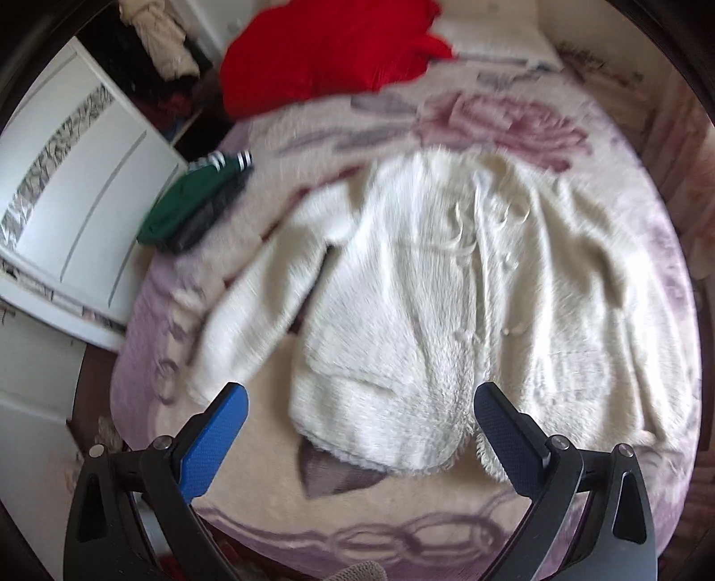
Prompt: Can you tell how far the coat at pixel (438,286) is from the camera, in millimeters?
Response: Around 376 millimeters.

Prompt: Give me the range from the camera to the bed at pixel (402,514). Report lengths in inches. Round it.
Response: Around 11 inches.

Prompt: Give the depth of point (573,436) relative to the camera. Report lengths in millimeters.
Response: Around 238 millimeters.

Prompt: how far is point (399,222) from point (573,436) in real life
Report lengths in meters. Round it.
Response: Around 0.41 meters.

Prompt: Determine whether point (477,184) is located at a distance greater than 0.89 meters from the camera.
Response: No.

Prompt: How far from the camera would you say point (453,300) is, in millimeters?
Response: Around 363 millimeters.

